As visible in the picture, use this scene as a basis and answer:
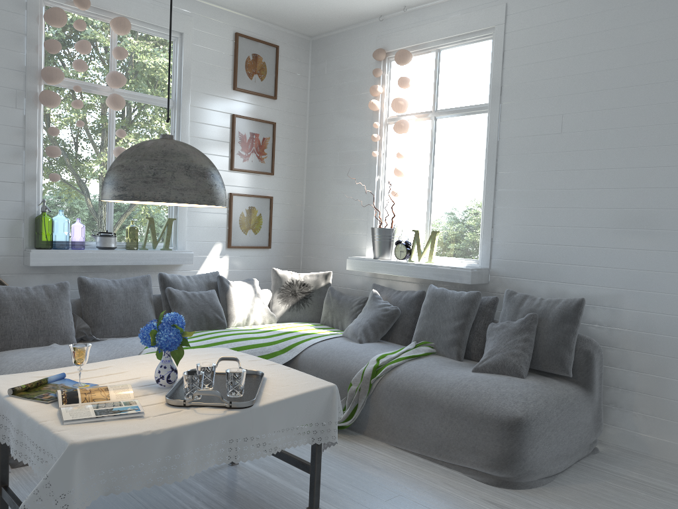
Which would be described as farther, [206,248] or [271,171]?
[271,171]

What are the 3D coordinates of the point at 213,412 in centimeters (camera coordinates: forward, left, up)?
(250, 53, -63)

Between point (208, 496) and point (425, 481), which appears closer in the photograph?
point (208, 496)

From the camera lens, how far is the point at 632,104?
429 cm

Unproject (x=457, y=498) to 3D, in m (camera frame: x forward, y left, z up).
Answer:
(3.36, -0.68, -1.34)

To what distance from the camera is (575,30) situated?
4.59m

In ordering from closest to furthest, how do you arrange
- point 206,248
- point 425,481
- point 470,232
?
point 425,481 → point 470,232 → point 206,248

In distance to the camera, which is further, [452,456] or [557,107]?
[557,107]

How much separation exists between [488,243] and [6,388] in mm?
3823

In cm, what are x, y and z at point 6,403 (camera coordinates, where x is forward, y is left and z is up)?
(250, 141, -59)

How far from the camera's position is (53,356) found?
158 inches

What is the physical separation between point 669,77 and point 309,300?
11.9ft

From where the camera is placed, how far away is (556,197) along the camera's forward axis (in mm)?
4709

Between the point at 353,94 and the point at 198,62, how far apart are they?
5.36ft

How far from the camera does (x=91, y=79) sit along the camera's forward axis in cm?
516

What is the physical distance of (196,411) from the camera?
98.1 inches

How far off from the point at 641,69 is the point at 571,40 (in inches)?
24.4

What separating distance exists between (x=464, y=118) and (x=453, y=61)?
1.83ft

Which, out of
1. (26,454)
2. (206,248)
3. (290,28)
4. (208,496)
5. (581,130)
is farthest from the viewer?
(290,28)

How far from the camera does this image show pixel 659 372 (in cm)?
418

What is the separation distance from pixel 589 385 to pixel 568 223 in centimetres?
128

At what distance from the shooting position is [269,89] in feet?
21.0

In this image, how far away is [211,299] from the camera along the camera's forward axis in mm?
5290
